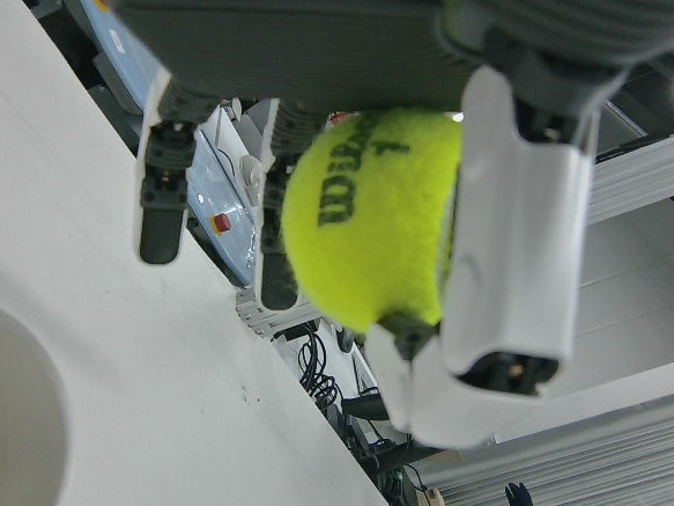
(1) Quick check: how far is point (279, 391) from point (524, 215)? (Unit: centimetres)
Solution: 66.0 cm.
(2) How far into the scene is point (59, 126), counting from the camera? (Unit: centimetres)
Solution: 41.9 cm.
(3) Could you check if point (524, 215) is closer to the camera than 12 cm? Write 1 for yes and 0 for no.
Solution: 1
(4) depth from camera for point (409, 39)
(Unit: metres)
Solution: 0.089 m.
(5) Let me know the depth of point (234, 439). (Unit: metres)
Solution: 0.524 m.
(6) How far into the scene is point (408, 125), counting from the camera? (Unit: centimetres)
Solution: 11.2 cm.
